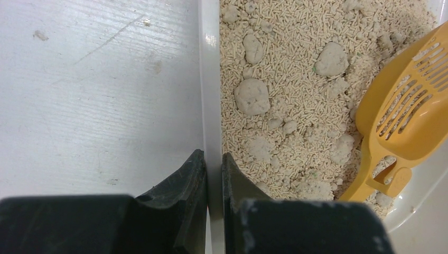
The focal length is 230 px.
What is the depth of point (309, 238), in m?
0.031
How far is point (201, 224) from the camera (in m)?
0.109
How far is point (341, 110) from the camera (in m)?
0.208
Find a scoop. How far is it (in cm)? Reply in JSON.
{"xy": [407, 106], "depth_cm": 21.1}
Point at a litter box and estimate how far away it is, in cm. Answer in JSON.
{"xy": [210, 79], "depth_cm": 11.6}
